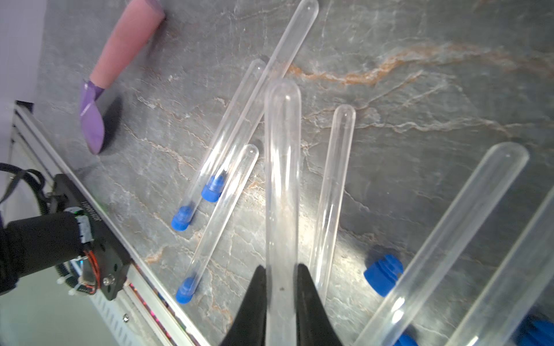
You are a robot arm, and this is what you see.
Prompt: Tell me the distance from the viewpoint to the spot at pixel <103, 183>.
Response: Roughly 26.2 centimetres.

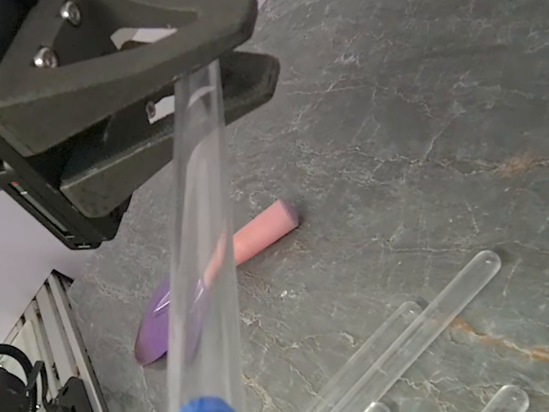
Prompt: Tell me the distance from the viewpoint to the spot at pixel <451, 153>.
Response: Roughly 36.7 centimetres.

